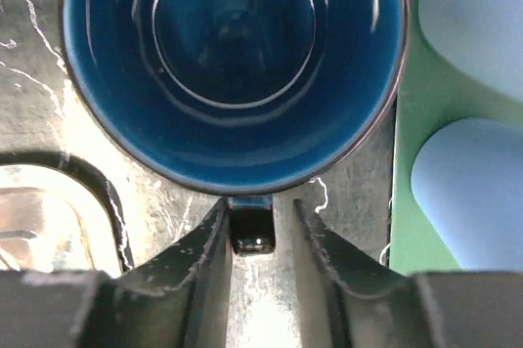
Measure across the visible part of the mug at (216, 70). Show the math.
Real size ≈ 9.1 cm
Opposite edges: (68, 70), (401, 70)
Size in the image = 401 − 68 = 333 px
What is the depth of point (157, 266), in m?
0.082
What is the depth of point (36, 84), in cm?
17.6
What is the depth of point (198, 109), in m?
0.147
